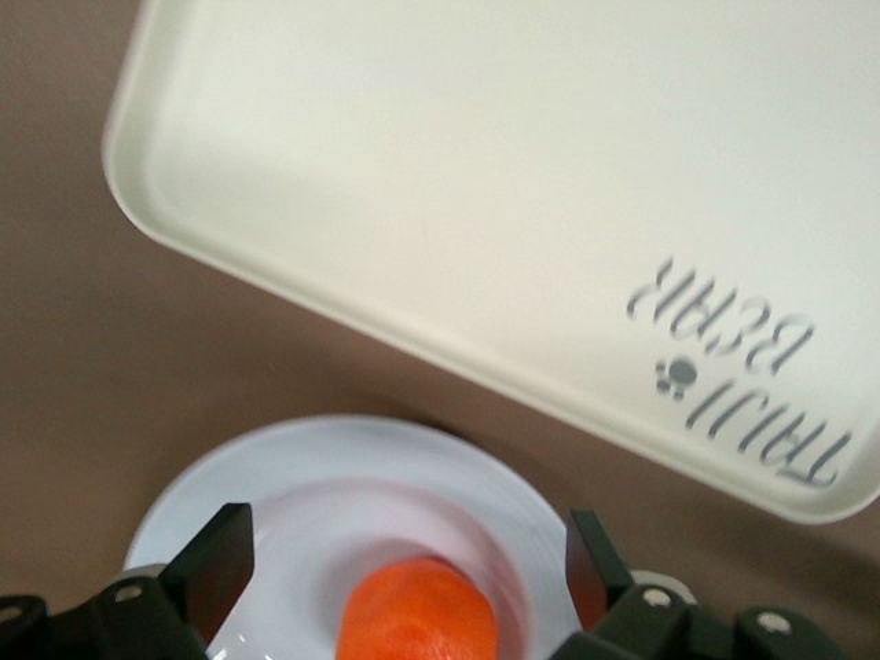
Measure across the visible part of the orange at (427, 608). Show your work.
Physical span ≈ 6.9 cm
Endpoints: (345, 608), (491, 608)
Span in the image = 491 - 345 = 146 px
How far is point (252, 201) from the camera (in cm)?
23.3
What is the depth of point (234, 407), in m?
0.256
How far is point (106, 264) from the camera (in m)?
0.243
